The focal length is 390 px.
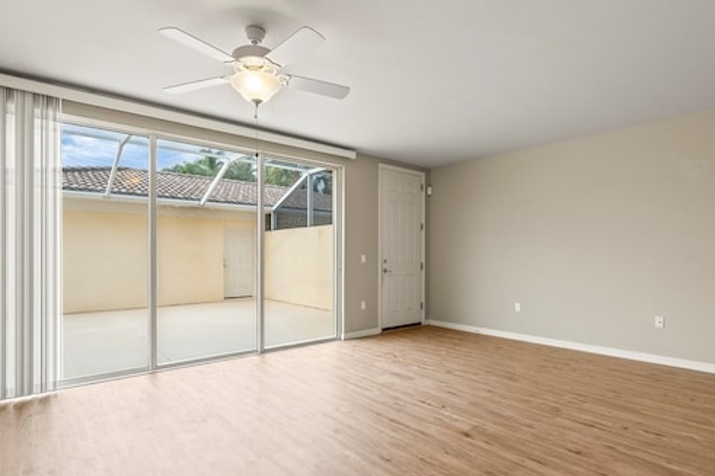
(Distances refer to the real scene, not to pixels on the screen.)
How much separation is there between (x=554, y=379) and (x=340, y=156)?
374 cm

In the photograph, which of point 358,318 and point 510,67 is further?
point 358,318

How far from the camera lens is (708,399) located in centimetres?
336

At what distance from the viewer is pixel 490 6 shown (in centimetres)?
244

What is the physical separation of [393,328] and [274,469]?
14.2ft

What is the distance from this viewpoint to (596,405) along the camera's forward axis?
317 centimetres

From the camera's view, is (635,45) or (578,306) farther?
(578,306)

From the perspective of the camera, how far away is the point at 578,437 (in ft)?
8.51

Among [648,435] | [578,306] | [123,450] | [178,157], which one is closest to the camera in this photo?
[123,450]

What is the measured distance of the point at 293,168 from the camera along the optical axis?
17.6 feet

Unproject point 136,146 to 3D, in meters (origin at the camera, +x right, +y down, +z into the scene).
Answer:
(-2.30, -0.94, 3.98)

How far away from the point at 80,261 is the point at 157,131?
152cm

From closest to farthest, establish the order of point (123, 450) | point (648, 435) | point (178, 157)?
1. point (123, 450)
2. point (648, 435)
3. point (178, 157)

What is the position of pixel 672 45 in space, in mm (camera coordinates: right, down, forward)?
(2185, -1332, 2966)

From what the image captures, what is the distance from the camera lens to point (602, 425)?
9.14ft

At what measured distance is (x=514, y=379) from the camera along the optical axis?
3811mm

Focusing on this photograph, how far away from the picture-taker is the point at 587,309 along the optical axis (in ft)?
16.5

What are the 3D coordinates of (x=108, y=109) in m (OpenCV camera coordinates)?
(-2.37, -1.20, 3.64)

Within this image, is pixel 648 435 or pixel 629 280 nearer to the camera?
pixel 648 435

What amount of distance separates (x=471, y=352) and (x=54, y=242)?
4.51m

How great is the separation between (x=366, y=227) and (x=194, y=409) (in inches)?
143

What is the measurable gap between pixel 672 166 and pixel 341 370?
4209 millimetres

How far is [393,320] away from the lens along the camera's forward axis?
6289 mm
